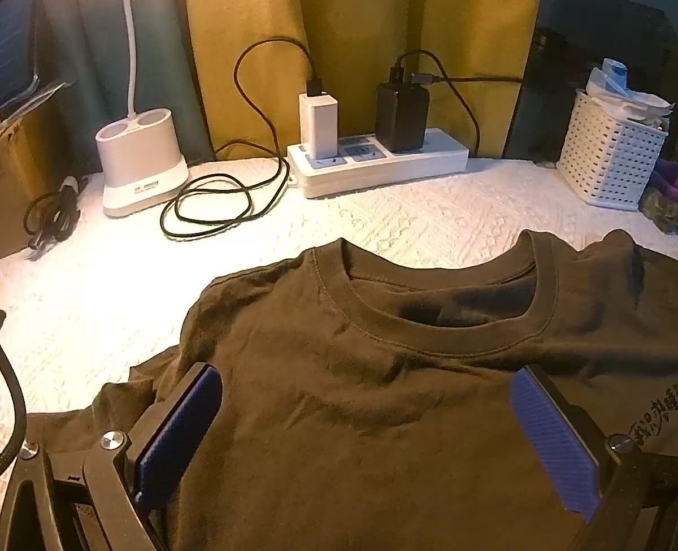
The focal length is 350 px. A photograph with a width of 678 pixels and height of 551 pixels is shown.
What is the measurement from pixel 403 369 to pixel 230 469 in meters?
0.11

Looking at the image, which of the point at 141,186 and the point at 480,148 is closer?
the point at 141,186

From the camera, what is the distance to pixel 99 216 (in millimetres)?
300

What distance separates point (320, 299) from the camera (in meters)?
0.22

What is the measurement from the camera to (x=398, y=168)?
32.6cm

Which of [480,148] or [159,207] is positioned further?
[480,148]

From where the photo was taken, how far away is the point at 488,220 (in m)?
0.29

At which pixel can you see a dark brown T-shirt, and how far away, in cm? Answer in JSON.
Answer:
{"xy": [370, 432], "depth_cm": 16.5}

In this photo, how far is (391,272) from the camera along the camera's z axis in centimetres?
24.2

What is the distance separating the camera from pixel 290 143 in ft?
1.19

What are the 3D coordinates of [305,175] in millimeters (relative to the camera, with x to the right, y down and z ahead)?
(-31, -90, 302)

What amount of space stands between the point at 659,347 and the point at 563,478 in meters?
0.20

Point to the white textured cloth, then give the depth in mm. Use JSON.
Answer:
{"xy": [427, 223], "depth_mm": 292}

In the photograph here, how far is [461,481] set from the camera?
0.14m

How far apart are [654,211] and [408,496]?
42.6 cm

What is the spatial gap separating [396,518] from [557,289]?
19.2 cm

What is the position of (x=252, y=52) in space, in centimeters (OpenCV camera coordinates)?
(-8.7, -21.1, 27.4)

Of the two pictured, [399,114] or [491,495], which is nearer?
[491,495]

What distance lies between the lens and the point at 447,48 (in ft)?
0.96
